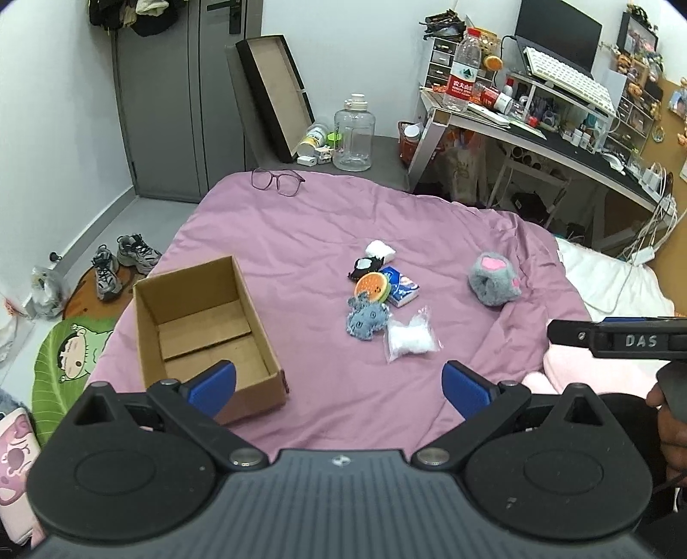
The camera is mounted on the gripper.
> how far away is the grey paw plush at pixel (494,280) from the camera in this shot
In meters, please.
0.493 m
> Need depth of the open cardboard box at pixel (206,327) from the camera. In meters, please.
0.450 m
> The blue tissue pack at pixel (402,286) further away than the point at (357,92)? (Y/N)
N
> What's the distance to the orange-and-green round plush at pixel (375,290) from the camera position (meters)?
0.485 m
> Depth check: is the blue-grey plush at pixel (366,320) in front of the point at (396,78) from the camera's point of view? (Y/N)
Y
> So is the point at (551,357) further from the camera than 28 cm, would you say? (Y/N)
Y
